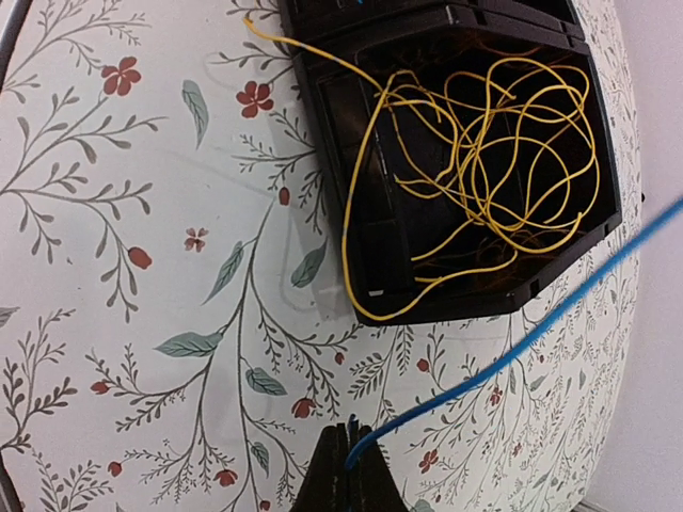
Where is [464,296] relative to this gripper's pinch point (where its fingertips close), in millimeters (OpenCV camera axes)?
(47, -35, 44)

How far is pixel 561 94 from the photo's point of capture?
0.186 m

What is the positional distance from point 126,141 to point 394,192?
0.113 m

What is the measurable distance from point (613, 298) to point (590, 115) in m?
0.309

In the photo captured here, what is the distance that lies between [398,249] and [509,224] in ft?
0.333

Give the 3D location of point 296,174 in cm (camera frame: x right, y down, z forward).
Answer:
(-2.2, -3.7, 16.7)

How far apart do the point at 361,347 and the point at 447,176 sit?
11.0 cm

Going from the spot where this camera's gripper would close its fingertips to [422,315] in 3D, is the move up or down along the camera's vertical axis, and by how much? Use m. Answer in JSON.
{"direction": "up", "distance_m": 0.027}

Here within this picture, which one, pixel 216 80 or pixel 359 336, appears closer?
pixel 216 80

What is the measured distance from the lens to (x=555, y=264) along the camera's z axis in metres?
0.144

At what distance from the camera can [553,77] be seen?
0.603ft

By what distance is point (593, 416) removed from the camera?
1.267 ft

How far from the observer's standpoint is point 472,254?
185 millimetres

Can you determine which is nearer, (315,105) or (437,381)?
(315,105)

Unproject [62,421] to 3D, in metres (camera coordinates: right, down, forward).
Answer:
(-0.126, 0.076, 0.117)

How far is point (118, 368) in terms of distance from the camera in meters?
0.131

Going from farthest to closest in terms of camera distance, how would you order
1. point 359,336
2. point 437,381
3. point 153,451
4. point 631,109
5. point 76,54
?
1. point 631,109
2. point 437,381
3. point 359,336
4. point 153,451
5. point 76,54

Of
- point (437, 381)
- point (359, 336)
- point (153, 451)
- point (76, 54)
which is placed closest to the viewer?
point (76, 54)

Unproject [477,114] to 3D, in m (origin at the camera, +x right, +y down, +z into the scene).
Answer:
(0.085, -0.088, 0.209)

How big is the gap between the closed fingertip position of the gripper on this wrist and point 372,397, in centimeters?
10.8

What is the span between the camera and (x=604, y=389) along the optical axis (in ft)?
1.296

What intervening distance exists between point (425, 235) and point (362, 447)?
14.1 cm

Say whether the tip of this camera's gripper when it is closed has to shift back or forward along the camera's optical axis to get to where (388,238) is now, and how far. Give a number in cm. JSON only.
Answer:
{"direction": "forward", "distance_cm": 4.8}

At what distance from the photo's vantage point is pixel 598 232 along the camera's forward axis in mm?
169

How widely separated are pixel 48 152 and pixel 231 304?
0.347ft

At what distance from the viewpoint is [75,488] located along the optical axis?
0.384ft

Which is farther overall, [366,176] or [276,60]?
[276,60]
